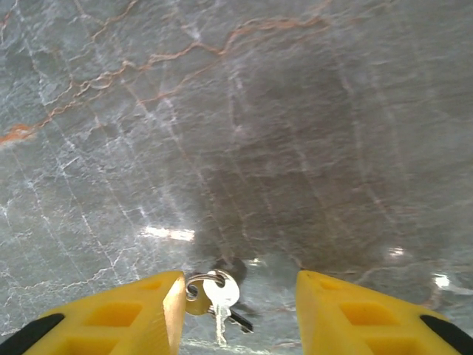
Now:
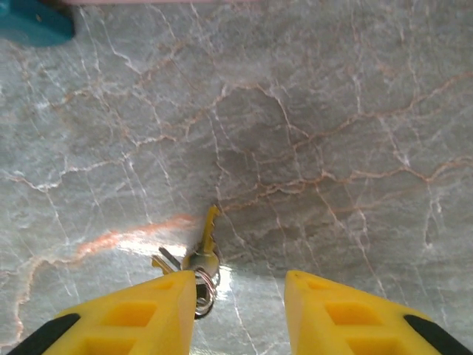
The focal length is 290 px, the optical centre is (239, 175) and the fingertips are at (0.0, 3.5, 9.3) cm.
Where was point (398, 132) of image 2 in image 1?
[182, 2]
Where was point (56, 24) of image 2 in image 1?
out of view
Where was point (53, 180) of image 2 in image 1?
out of view
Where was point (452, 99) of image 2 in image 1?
out of view
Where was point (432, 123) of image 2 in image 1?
out of view
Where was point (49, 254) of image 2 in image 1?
out of view
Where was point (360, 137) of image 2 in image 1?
[148, 15]
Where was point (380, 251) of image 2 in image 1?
[193, 141]
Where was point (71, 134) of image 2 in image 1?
out of view
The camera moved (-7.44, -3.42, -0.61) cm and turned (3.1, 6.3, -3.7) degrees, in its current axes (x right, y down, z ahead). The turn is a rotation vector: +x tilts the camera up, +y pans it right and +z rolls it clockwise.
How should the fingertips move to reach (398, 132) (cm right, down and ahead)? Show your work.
Same point in image 1: (182, 2)
Lens distortion: small
With the camera's turn undone = (182, 2) rotated by (-3.1, -6.3, 3.7) degrees = (161, 14)
Disparity in x = 161 − 398 = -237 px
Pixels from centre = 161 − 239 = -78 px
Depth = (focal length × move right − pixels from centre × move ahead) ÷ disparity = (290 × (-7.44) − (-78) × (-0.61)) ÷ (-237) = (-2157.6 − 47.58) ÷ (-237) = -2205.18 ÷ (-237) = 9.3 cm
Right of the camera = (x − centre x) × depth ÷ focal length = (398 − 239) × 9.3 ÷ 290 = 5.1 cm
Down from the camera = (y − centre y) × depth ÷ focal length = (132 − 175) × 9.3 ÷ 290 = -1.4 cm
Offset = (right, down, depth) − fingertips = (5.1, -1.4, 9.3) − (0.0, 3.5, 9.3) = (5.1, -4.9, 0.0) cm
Is that point where the fingertips would close? no
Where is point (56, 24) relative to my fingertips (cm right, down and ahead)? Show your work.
Same point in image 1: out of view, so can't triangulate
Depth by eye ≈ 9.3 cm
Right of the camera = (x − centre x) × depth ÷ focal length = (56 − 239) × 9.3 ÷ 290 = -5.9 cm
Down from the camera = (y − centre y) × depth ÷ focal length = (24 − 175) × 9.3 ÷ 290 = -4.8 cm
Offset = (right, down, depth) − fingertips = (-5.9, -4.8, 9.3) − (0.0, 3.5, 9.3) = (-5.9, -8.3, 0.0) cm
Is that point where the fingertips would close? no
